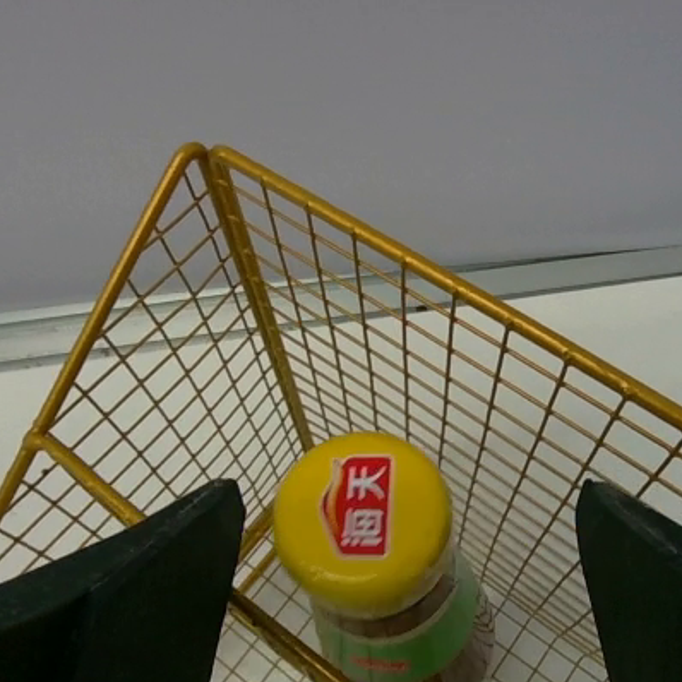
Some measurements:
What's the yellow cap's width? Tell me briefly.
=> 3.3 cm
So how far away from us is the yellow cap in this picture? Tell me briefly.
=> Looks like 12.4 cm.
